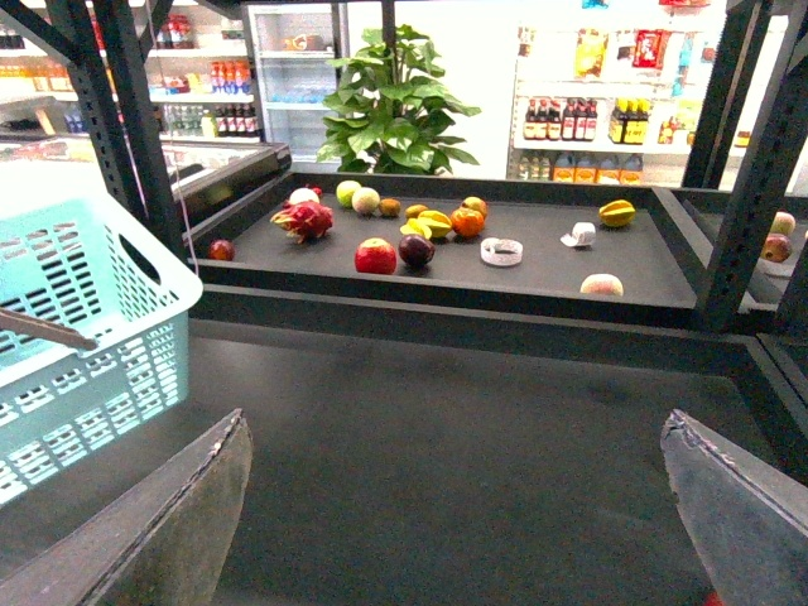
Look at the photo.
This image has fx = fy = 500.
- For a 5 centimetres opening, is the dragon fruit located at (304, 221) narrow enough? (Y/N)
- N
- How far does the camera sit from the dragon fruit located at (304, 221)?
- 126.2 centimetres
- What is the distance between the camera and the red apple located at (374, 258)?
- 108.7 centimetres
- Find the depth of the red-streaked apple located at (775, 251).
- 118.0 centimetres
